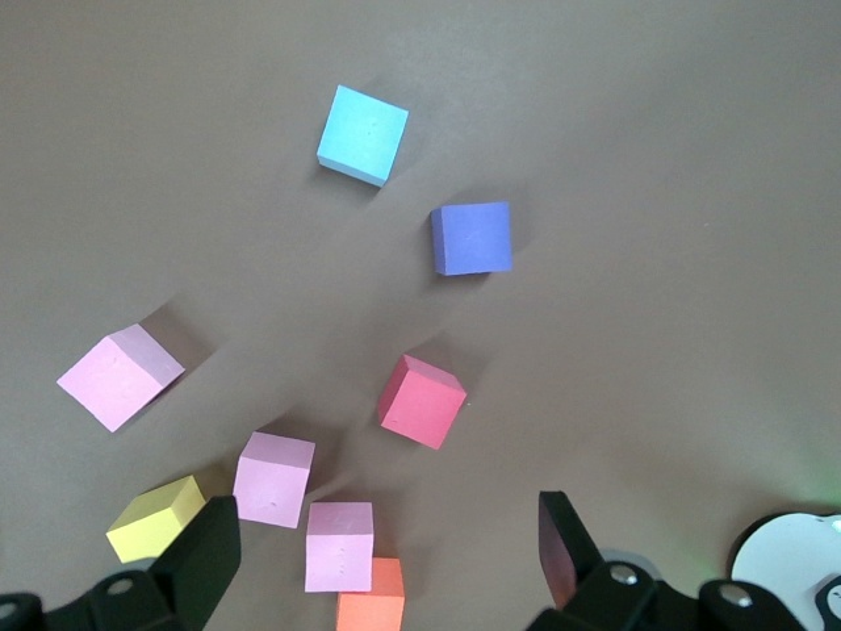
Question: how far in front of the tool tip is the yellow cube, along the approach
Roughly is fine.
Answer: Around 27 centimetres.

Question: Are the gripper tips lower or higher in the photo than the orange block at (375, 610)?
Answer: Higher.

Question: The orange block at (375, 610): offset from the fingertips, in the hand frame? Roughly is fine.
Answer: Left: 3 centimetres / down: 26 centimetres / forward: 30 centimetres.

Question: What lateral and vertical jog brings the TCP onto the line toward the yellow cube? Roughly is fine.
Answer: Left: 22 centimetres / down: 14 centimetres.

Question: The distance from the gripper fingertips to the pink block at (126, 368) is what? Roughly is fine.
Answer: Around 35 centimetres.

